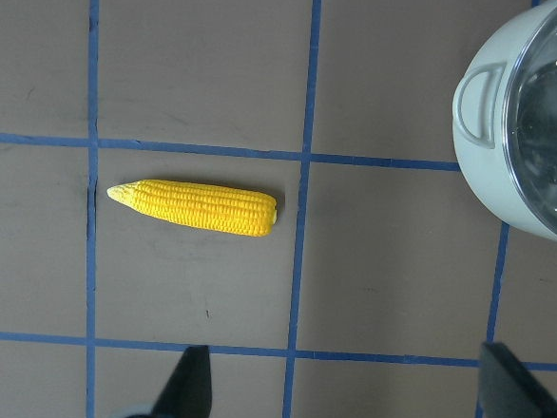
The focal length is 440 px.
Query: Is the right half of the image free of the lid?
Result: no
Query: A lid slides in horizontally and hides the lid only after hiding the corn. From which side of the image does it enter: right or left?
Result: left
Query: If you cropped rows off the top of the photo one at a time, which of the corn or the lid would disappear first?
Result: the lid
